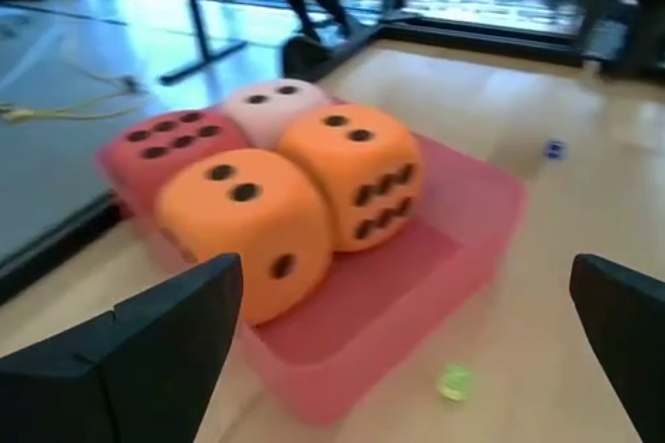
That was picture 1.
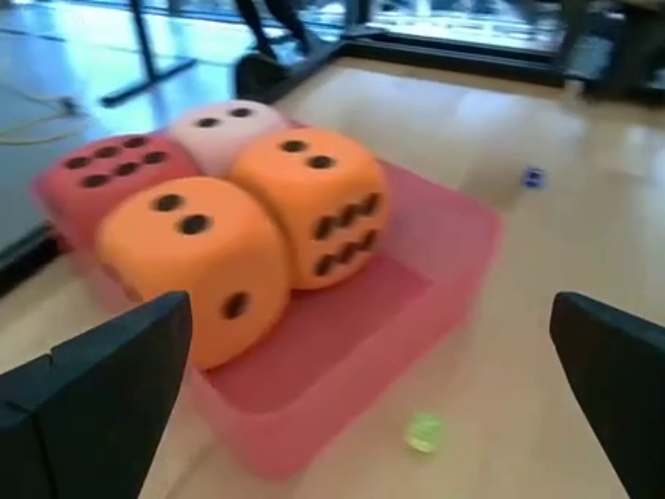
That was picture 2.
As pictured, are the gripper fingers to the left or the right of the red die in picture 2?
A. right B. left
A
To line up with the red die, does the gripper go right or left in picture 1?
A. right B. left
B
